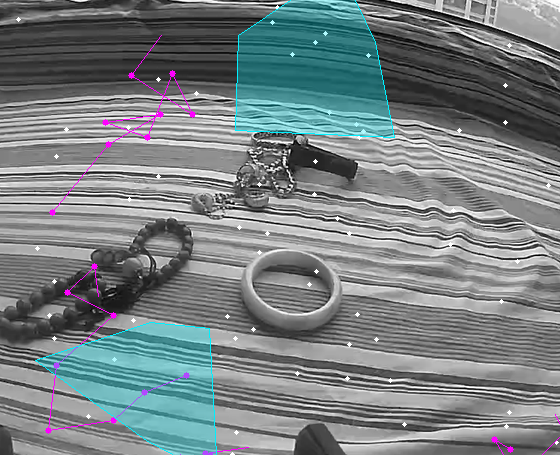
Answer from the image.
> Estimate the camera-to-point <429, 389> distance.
11.6 inches
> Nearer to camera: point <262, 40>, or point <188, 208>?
point <188, 208>
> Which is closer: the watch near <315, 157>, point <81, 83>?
the watch near <315, 157>
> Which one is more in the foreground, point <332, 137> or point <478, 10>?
point <332, 137>
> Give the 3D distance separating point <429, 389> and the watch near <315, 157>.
10.3 inches
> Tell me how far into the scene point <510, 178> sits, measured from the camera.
22.0 inches
